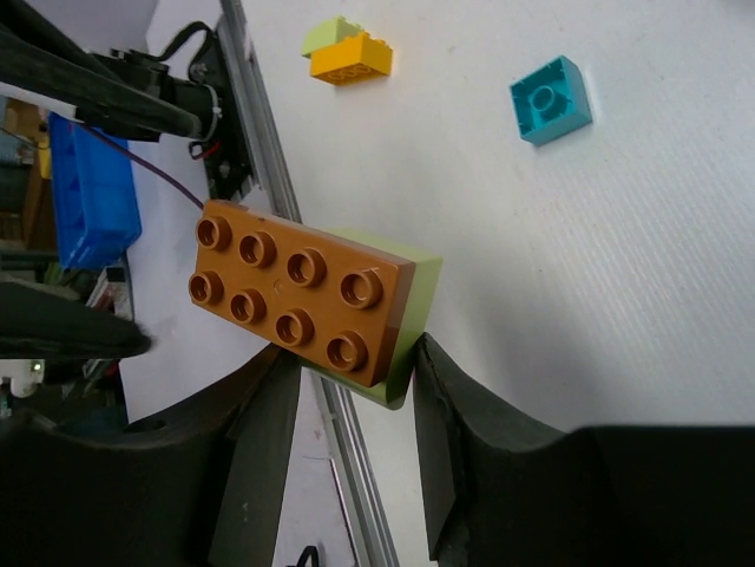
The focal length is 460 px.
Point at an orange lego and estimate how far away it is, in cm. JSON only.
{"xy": [360, 58], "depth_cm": 33.3}
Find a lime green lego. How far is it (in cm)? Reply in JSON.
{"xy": [334, 30], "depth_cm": 35.4}
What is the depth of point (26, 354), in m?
0.122
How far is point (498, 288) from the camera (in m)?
0.287
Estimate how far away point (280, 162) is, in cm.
47.2
